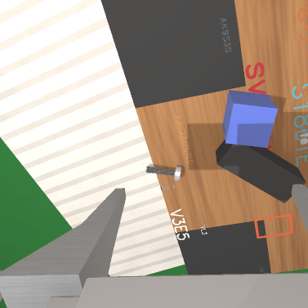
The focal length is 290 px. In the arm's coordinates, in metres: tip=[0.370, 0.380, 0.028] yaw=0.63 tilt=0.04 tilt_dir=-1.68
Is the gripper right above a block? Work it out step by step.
Block: pixel (260, 168)
Where the gripper would land: (204, 115)
Error right in the picture: about 0.055 m
Error up in the picture: about -0.047 m
Picture right, in the arm's axes = (cos(yaw), sin(yaw)) = (cos(0.63), sin(0.63)) = (0.808, 0.589)
Picture up, in the arm's axes = (-sin(yaw), cos(yaw)) = (-0.589, 0.808)
Move = error right * picture right + error up * picture up = 0.055 * (0.808, 0.589) + (-0.047) * (-0.589, 0.808) = (0.072, -0.006) m
New position = tip + move = (0.370, 0.380) + (0.072, -0.006) = (0.442, 0.374) m
Length of the move = sqrt(0.072^2 + (-0.006)^2) = 0.072 m
Lined up (within 0.02 m)? 0.072 >= 0.02, so no
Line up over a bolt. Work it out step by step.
Bolt: pixel (165, 172)
Where the gripper would land: (204, 115)
Error right in the picture: about -0.041 m
Error up in the picture: about -0.060 m
Picture right, in the arm's axes = (cos(yaw), sin(yaw)) = (cos(0.63), sin(0.63)) = (0.808, 0.589)
Picture up, in the arm's axes = (-sin(yaw), cos(yaw)) = (-0.589, 0.808)
Move = error right * picture right + error up * picture up = -0.041 * (0.808, 0.589) + (-0.060) * (-0.589, 0.808) = (0.002, -0.073) m
New position = tip + move = (0.370, 0.380) + (0.002, -0.073) = (0.372, 0.307) m
Length of the move = sqrt(0.002^2 + (-0.073)^2) = 0.073 m
Lined up before moving (within 0.02 m)? 0.073 >= 0.02, so no
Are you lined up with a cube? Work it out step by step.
Cube: pixel (248, 119)
Where the gripper would land: (204, 115)
Error right in the picture: about 0.038 m
Error up in the picture: about 0.011 m
Picture right, in the arm's axes = (cos(yaw), sin(yaw)) = (cos(0.63), sin(0.63)) = (0.808, 0.589)
Picture up, in the arm's axes = (-sin(yaw), cos(yaw)) = (-0.589, 0.808)
Move = error right * picture right + error up * picture up = 0.038 * (0.808, 0.589) + 0.011 * (-0.589, 0.808) = (0.024, 0.031) m
New position = tip + move = (0.370, 0.380) + (0.024, 0.031) = (0.394, 0.411) m
Length of the move = sqrt(0.024^2 + 0.031^2) = 0.039 m
Lined up (within 0.02 m)? 0.039 >= 0.02, so no
